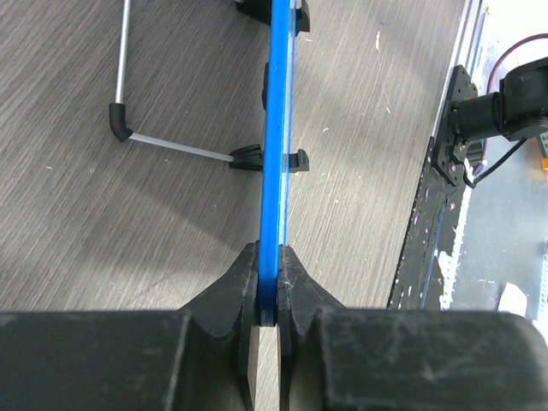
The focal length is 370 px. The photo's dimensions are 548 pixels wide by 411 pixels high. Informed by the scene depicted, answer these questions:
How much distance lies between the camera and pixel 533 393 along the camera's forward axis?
3.1cm

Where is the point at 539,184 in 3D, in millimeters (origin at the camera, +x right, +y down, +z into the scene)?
(575, -45, 798)

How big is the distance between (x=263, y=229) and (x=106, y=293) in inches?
7.07

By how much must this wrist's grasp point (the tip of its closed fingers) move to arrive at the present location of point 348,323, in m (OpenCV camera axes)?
(0.010, -0.008, -0.115)

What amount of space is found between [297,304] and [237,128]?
0.26 metres

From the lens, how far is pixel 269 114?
11.6 centimetres

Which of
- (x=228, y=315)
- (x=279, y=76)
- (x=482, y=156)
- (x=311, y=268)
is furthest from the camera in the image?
(x=482, y=156)

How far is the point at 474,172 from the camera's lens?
1.973 ft

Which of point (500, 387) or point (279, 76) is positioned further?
point (279, 76)

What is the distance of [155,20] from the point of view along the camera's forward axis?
0.28 metres

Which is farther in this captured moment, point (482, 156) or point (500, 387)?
point (482, 156)

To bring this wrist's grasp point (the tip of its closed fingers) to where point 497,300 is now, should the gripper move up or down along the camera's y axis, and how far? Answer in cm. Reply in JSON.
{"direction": "down", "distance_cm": 14.0}

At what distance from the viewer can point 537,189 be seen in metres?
0.79

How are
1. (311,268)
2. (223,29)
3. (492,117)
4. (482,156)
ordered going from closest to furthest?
(223,29), (311,268), (492,117), (482,156)

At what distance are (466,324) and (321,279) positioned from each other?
343mm

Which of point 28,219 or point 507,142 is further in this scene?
point 507,142

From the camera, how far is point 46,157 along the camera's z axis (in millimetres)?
230

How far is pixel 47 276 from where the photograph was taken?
22.5 centimetres

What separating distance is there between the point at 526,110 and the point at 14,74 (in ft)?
1.74

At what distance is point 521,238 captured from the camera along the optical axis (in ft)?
2.31

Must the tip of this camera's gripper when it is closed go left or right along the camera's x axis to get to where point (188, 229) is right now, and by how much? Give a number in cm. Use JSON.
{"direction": "left", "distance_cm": 6.3}

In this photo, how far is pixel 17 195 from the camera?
8.60 inches

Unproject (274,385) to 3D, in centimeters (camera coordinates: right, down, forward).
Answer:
(0.0, 15.8, 32.3)

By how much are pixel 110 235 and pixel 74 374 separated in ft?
0.78

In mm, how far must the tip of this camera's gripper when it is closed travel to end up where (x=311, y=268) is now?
221

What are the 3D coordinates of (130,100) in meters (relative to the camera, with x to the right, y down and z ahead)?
(-0.104, -0.076, 0.267)
